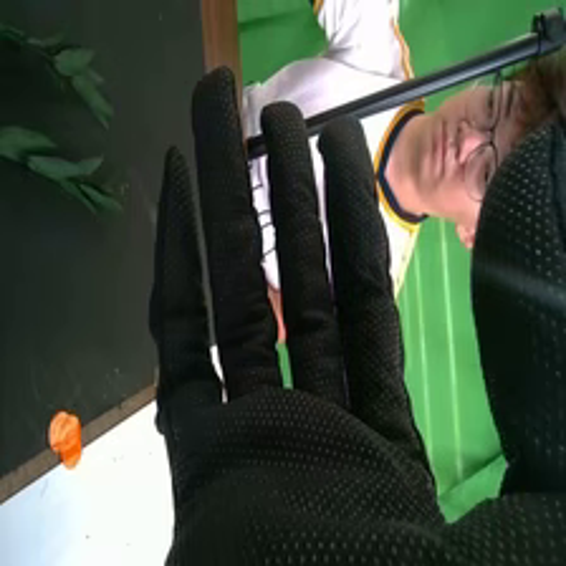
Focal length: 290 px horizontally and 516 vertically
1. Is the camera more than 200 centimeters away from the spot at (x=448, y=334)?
no
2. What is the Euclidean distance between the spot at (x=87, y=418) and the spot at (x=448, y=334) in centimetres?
about 119.4 centimeters
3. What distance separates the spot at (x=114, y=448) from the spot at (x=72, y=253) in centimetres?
about 7.9 centimeters
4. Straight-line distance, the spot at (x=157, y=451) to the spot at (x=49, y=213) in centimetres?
about 12.9 centimeters
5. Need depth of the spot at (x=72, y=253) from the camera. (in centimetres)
about 17.7 centimeters
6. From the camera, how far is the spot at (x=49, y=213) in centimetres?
about 16.6 centimeters
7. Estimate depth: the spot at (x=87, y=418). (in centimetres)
about 18.0 centimeters
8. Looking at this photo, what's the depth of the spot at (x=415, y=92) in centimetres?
about 41.4 centimeters
